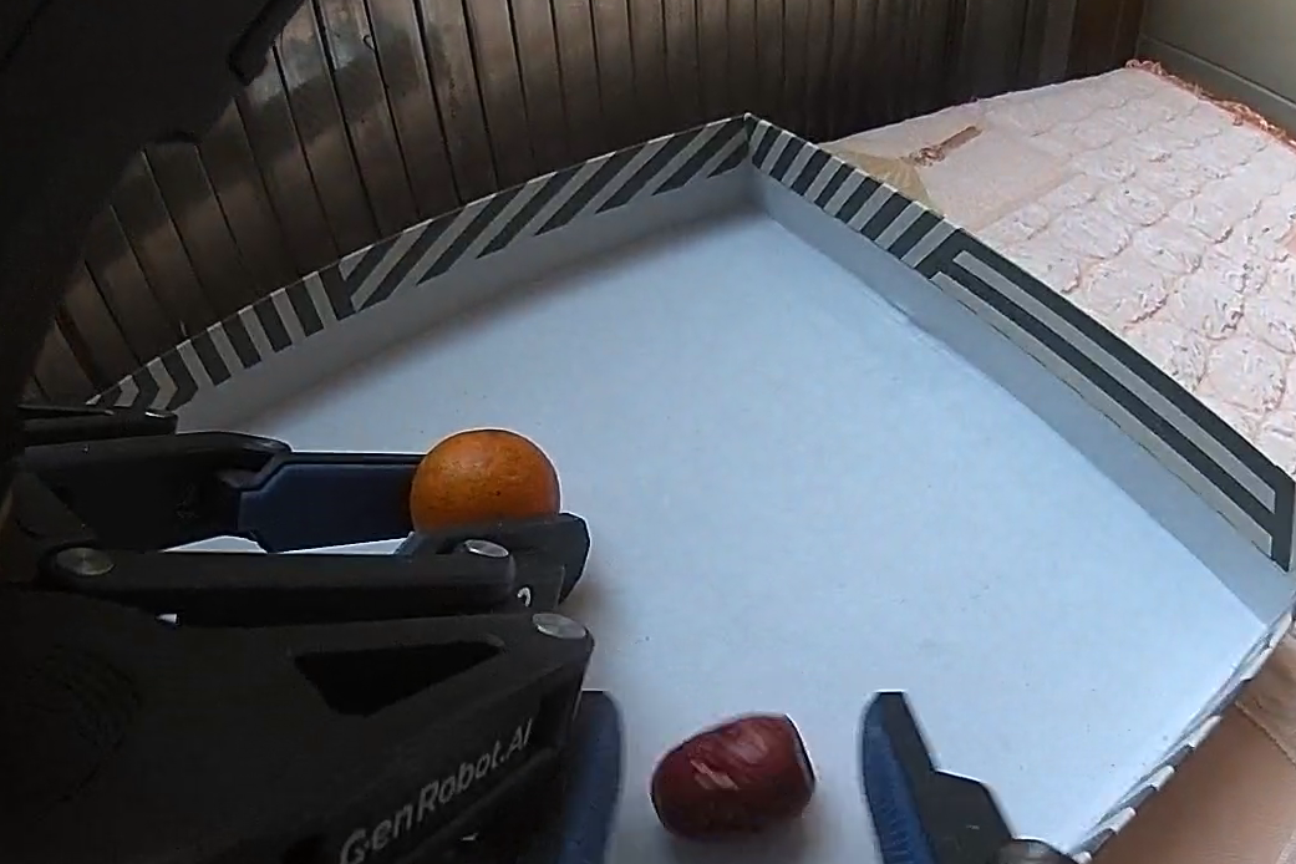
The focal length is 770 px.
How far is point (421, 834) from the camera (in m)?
0.06
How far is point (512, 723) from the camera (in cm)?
7.7
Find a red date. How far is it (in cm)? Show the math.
Position in the image: (738, 776)
Edges: (653, 806), (807, 753)
Apparent size = √((807 − 653)² + (806 − 753)²) = 163 px
Physical size ≈ 2.8 cm
Depth = focal length × physical size ÷ apparent size = 770 × 2.8 ÷ 163 = 13.2 cm
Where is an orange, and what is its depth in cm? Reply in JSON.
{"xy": [476, 477], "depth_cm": 14.5}
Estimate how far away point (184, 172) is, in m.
0.23
